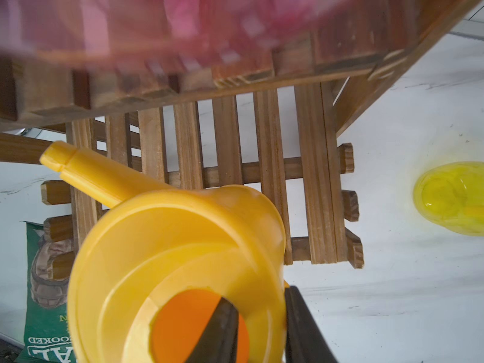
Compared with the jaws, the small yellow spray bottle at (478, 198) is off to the right.
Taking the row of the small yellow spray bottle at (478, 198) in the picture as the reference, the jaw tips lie below it.
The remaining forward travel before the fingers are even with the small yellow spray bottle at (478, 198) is 13 centimeters.
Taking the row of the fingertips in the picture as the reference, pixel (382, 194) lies above it.
